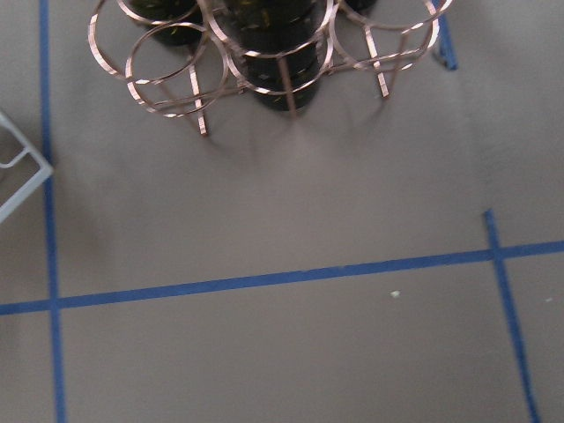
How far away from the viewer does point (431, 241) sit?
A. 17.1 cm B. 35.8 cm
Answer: B. 35.8 cm
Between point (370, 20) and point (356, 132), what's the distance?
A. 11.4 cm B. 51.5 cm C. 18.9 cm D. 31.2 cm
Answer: A. 11.4 cm
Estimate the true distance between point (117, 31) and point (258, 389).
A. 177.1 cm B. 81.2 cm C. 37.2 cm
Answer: C. 37.2 cm
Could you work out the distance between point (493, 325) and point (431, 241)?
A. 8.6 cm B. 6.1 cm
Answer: A. 8.6 cm
